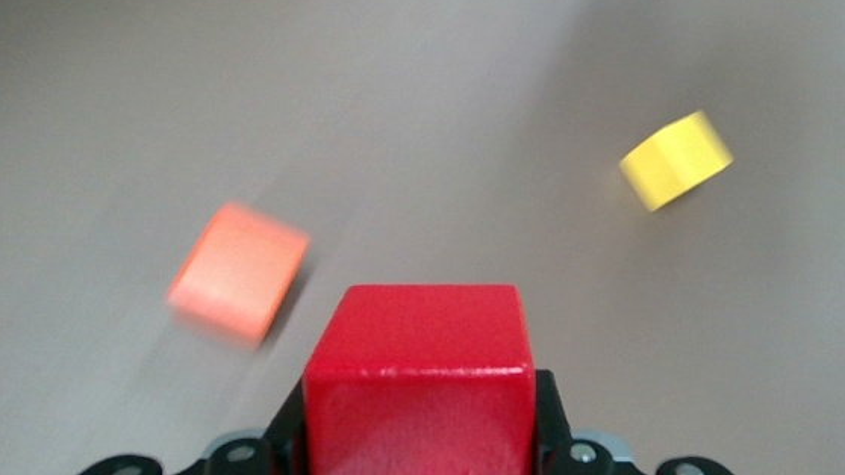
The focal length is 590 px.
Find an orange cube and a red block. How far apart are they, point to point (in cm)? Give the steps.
Orange cube: at (232, 285), depth ≈ 30.0 cm
Red block: at (420, 375), depth ≈ 11.7 cm
Gap in the image plane ≈ 11.1 cm
Depth gap = 30.0 − 11.7 = 18.3 cm
Distance = √(gap in the image plane² + depth gap²) = √(11.1² + 18.3²) = 21.4 cm
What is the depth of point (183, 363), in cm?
31.2
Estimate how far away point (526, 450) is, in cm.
12.1
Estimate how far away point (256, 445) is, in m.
0.117
